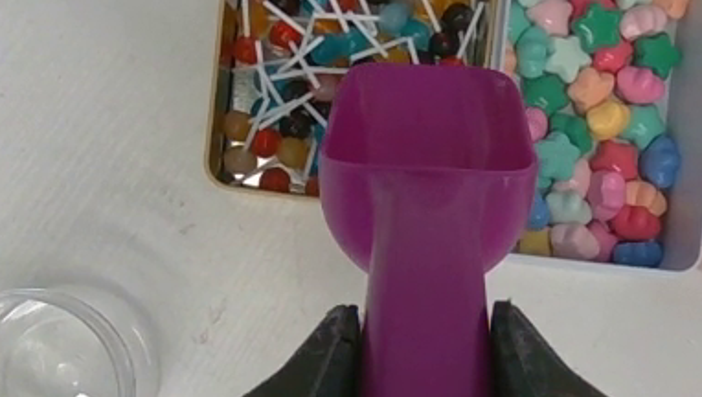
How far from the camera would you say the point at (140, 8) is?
Approximately 387 millimetres.
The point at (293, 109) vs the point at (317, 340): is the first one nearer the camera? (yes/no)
no
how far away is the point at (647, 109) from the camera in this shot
Close to 373 millimetres.
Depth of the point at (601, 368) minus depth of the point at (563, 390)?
Approximately 285 millimetres.
